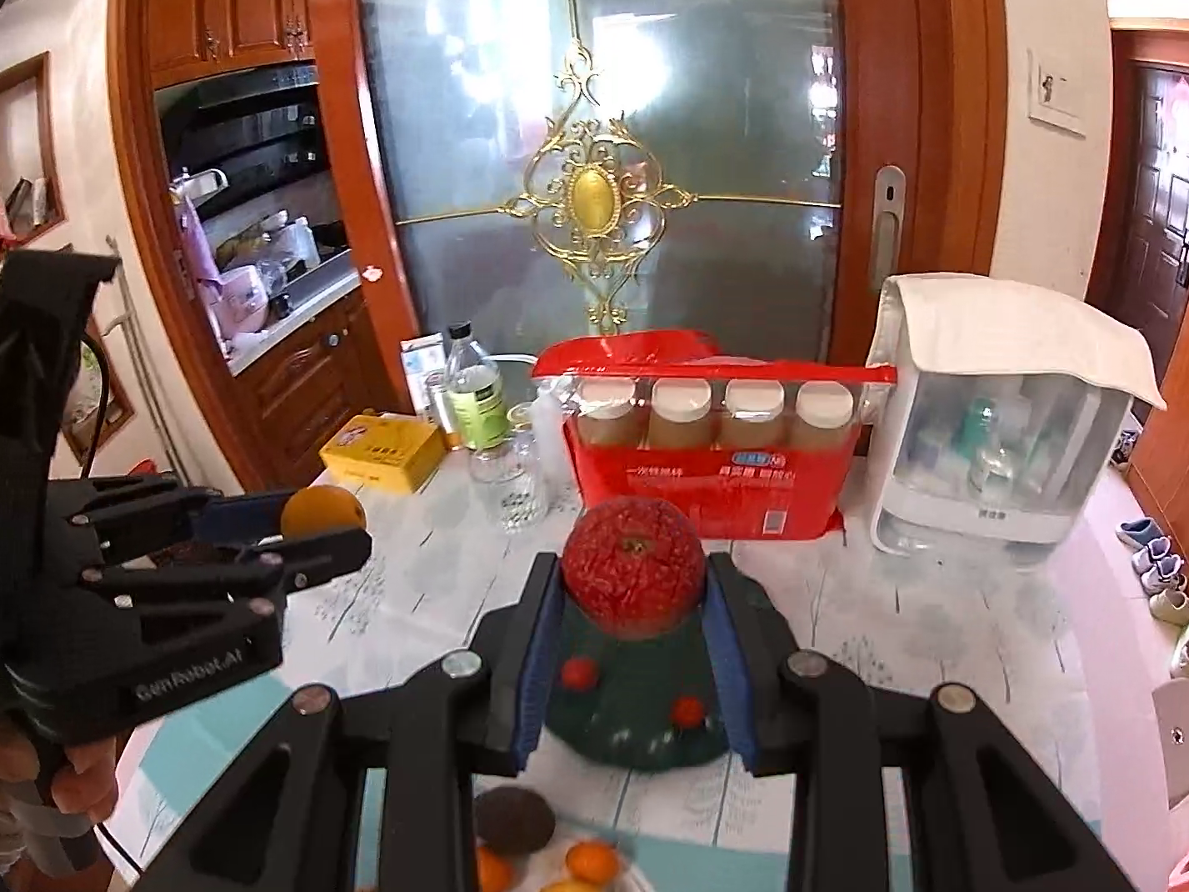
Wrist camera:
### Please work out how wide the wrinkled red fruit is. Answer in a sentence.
My estimate is 3.3 centimeters.

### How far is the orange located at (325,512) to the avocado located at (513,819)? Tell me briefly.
Just about 27.5 centimeters.

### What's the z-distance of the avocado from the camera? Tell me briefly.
Somewhere near 28.1 centimeters.

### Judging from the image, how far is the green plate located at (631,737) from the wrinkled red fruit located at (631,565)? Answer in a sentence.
My estimate is 35.0 centimeters.

